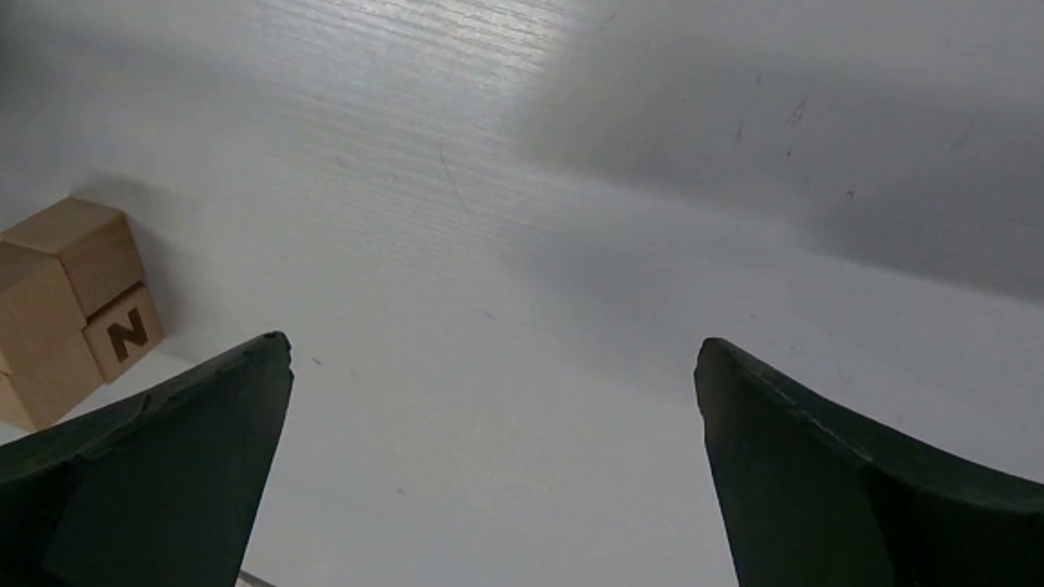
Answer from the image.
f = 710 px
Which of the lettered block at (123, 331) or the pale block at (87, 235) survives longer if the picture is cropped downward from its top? the lettered block
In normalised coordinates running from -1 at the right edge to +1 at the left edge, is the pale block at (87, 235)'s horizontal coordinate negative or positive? positive
